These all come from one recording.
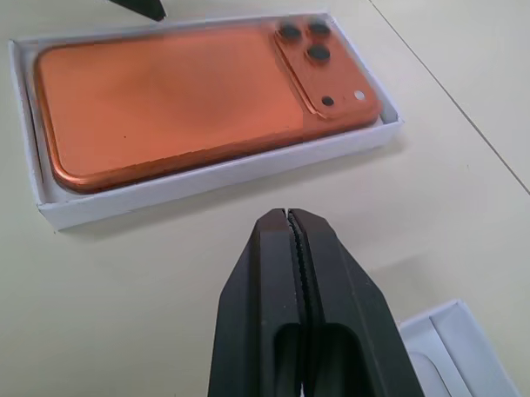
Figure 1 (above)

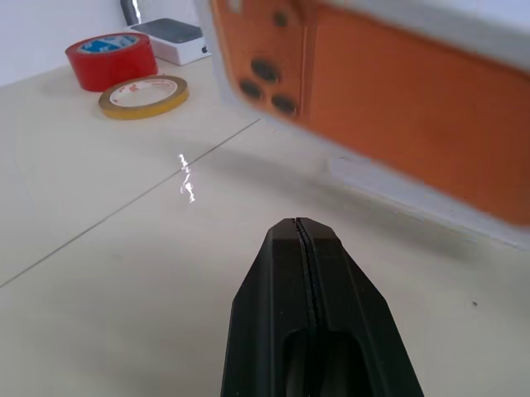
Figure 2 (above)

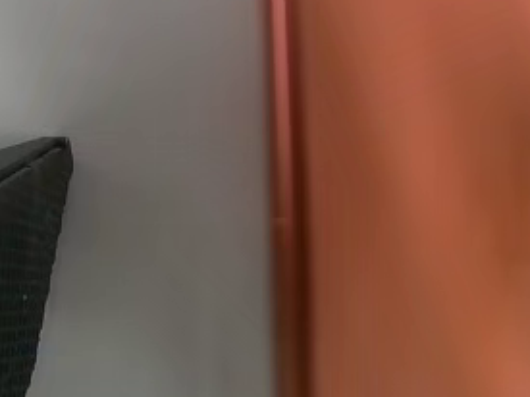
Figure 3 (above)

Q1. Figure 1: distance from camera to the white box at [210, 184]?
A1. That's 0.163 meters.

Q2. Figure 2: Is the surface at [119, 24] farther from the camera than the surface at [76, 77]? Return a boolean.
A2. True

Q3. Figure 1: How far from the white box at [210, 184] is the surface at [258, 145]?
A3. About 0.030 meters.

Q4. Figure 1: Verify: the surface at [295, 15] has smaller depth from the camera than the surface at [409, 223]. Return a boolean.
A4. False

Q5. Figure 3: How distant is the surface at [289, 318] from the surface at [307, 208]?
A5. That's roughly 0.015 meters.

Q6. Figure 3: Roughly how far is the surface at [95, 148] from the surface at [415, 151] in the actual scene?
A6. 0.044 meters

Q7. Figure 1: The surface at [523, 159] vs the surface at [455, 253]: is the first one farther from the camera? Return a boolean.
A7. True

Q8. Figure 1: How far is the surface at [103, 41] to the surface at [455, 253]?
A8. ~0.213 meters

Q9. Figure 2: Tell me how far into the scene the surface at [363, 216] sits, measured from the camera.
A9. The depth is 0.220 meters.

